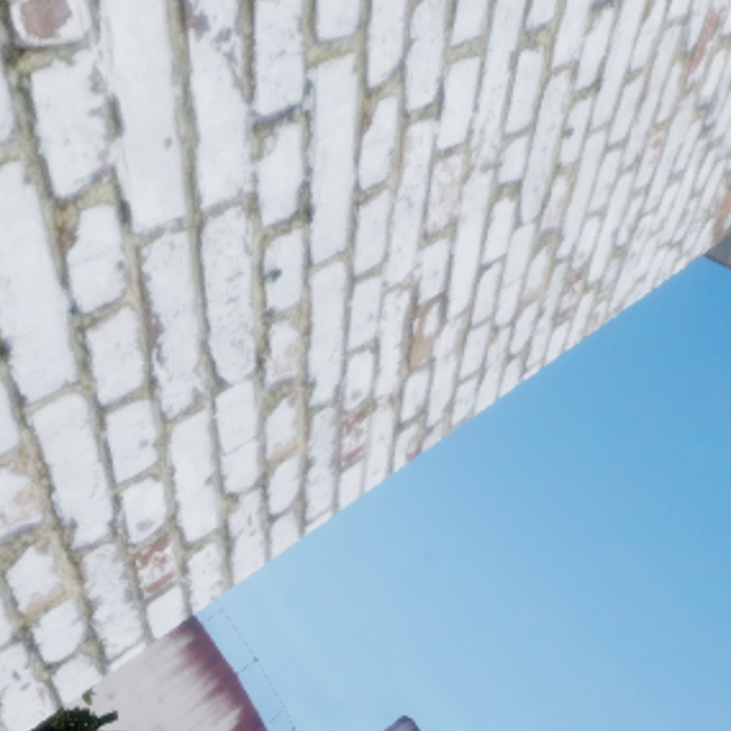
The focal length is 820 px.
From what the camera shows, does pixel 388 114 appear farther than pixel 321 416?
No

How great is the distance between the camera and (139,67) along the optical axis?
7.98ft

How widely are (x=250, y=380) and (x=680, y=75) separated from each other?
329 cm

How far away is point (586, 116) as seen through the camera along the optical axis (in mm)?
4472

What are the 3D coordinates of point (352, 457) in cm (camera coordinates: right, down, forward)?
(-8, 53, 454)

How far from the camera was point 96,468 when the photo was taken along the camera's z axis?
10.2 ft

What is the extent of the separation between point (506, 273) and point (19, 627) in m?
3.10

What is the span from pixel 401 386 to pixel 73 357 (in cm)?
212

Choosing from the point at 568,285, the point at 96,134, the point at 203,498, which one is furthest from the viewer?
the point at 568,285

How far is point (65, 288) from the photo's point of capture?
2607 millimetres

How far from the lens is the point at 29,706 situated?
3.54m

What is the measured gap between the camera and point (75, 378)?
2.81 meters

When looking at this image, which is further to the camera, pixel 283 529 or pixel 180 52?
pixel 283 529

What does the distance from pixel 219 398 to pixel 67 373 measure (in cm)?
77

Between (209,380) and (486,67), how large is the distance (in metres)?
1.77

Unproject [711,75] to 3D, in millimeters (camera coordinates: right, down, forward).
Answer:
(2145, -1773, 5364)

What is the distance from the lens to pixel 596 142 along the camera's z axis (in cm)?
470

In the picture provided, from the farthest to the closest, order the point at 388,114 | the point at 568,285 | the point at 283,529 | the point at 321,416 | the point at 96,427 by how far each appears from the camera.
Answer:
the point at 568,285, the point at 283,529, the point at 321,416, the point at 388,114, the point at 96,427

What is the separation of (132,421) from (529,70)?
2.37 metres

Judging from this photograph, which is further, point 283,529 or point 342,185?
point 283,529

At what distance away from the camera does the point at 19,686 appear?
11.2 ft

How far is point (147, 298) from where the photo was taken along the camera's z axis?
2.88 m

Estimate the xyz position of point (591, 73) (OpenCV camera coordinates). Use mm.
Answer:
(1116, -1433, 4282)
